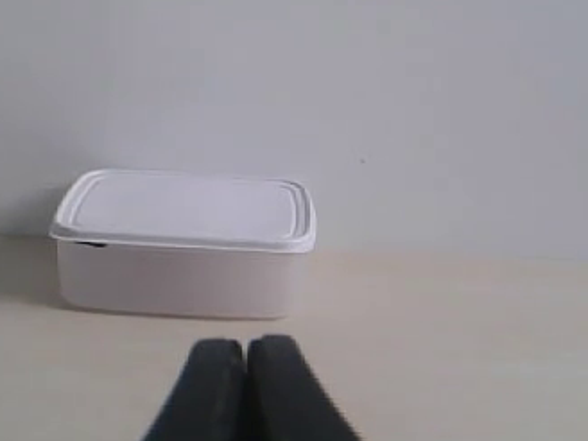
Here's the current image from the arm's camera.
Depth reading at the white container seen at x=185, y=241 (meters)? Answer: ~0.600 metres
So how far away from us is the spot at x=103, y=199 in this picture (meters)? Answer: ~0.654 metres
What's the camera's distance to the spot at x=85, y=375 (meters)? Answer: ~0.555 metres
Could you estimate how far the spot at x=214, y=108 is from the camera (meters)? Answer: ~0.703 metres
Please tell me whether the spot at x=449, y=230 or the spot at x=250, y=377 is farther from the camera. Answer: the spot at x=449, y=230
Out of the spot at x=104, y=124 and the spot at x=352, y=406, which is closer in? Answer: the spot at x=352, y=406
